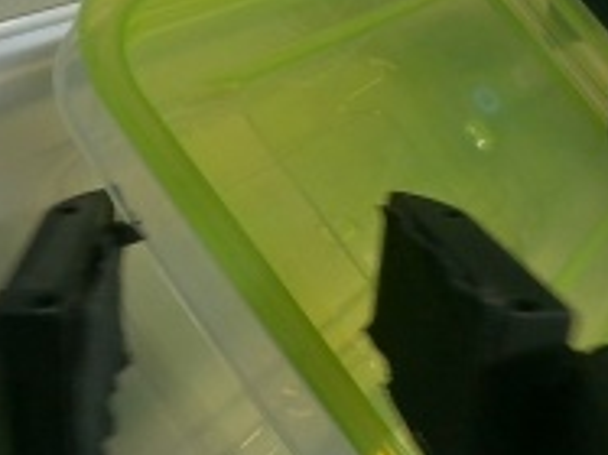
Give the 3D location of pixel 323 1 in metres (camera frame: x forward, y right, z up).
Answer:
(0.176, 0.004, 0.055)

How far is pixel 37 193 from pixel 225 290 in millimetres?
64

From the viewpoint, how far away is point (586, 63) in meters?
0.201

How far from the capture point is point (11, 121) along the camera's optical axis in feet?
0.462

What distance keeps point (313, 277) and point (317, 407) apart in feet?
0.210

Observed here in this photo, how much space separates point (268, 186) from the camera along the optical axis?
159 mm

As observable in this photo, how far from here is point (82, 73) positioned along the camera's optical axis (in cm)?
9.5

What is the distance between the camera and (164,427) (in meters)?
0.132

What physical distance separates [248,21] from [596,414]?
0.119 m

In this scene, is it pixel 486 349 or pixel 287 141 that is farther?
pixel 287 141

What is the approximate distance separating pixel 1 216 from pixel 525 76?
0.460 feet

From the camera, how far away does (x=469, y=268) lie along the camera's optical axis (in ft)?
0.285

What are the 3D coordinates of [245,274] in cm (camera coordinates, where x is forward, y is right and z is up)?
(9.0, -0.8, -0.6)

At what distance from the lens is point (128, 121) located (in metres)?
0.092

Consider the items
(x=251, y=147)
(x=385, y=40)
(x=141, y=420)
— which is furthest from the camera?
(x=385, y=40)

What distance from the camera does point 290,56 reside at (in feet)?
0.558

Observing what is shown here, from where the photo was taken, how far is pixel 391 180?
0.176 metres

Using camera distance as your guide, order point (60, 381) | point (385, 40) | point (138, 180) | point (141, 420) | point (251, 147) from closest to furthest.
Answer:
point (60, 381) < point (138, 180) < point (141, 420) < point (251, 147) < point (385, 40)

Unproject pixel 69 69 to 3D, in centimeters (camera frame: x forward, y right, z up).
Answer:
(9.8, -3.4, 2.3)

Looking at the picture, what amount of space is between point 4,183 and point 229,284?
68 mm

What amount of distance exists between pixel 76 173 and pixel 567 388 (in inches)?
4.08

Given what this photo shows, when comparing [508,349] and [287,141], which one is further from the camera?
[287,141]
